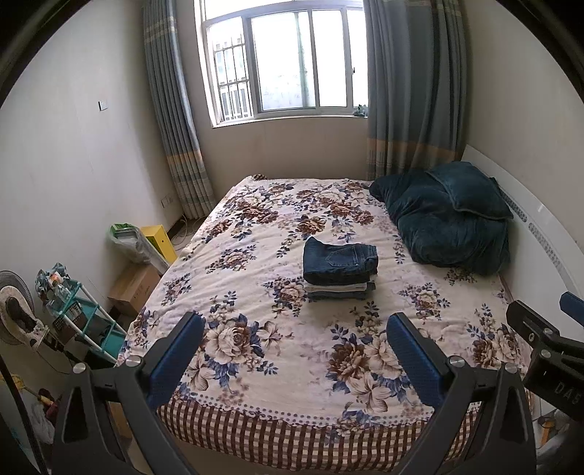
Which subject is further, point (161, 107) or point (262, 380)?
point (161, 107)

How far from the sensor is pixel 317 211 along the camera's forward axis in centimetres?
127.5

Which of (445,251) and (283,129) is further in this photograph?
(283,129)

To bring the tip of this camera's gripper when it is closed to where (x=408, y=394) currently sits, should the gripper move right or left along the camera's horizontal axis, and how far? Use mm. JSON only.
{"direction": "right", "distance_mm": 347}

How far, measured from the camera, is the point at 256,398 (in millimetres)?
545

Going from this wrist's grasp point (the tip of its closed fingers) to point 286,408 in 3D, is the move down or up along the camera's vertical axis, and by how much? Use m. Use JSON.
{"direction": "down", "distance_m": 0.421}

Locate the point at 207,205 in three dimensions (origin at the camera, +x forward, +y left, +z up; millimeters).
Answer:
(2108, 857, 430)

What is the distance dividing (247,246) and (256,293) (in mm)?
310

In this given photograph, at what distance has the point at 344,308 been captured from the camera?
782mm

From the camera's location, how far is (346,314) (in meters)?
0.761

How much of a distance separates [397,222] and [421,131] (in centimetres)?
86.3

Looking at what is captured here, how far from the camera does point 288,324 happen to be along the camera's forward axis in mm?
746

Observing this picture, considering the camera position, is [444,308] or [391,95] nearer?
[444,308]

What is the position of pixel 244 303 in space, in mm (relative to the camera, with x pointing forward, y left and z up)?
(827, 184, -212)

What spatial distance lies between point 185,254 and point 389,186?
125.0cm

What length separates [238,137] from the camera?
5.756ft

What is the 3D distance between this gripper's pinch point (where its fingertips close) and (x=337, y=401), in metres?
0.578

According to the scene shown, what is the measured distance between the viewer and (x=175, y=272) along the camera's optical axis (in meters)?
1.026

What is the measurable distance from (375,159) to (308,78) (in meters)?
0.848

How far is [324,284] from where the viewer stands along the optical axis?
2.536ft

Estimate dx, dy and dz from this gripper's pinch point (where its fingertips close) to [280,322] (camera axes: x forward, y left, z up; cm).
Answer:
(62.6, 4.2, -22.6)

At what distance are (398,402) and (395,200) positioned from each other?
3.277 ft

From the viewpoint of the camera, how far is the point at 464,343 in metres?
0.576

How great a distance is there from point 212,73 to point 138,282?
1844 mm

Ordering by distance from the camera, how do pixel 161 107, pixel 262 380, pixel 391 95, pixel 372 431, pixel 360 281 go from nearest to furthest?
1. pixel 372 431
2. pixel 262 380
3. pixel 360 281
4. pixel 391 95
5. pixel 161 107

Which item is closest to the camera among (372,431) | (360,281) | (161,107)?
(372,431)

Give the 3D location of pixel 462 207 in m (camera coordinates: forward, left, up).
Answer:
(0.802, -0.778, 0.187)
